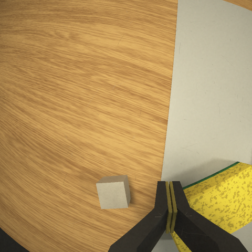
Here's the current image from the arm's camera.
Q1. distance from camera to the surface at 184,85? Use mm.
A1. Approx. 169 millimetres.

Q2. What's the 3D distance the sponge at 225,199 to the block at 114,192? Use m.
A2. Approx. 0.111 metres.

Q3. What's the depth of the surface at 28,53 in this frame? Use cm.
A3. Approx. 20.6 centimetres.

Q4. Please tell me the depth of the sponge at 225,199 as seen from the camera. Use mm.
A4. Approx. 122 millimetres.

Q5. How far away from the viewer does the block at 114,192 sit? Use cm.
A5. Approx. 14.5 centimetres.

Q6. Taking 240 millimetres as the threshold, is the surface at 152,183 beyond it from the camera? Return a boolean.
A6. False

